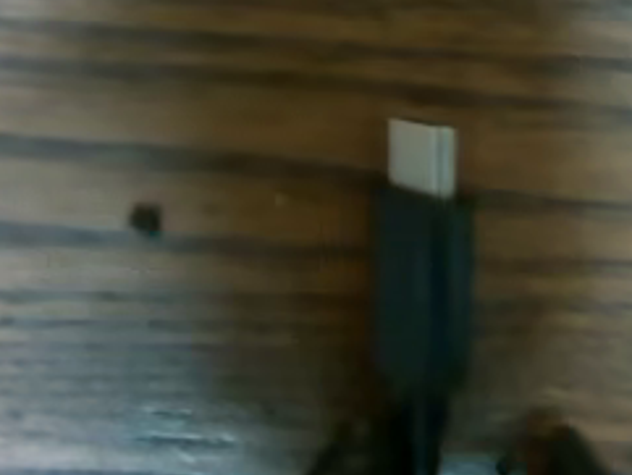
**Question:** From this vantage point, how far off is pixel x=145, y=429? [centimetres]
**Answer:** 10.4cm

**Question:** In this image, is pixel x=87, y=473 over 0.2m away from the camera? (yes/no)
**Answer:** No

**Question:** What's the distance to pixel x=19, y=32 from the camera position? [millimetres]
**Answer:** 92mm

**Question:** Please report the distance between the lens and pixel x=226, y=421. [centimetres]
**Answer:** 10.3cm

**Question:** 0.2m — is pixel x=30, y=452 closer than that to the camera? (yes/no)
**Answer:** Yes

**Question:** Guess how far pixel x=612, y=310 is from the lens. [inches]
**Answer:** 3.7in

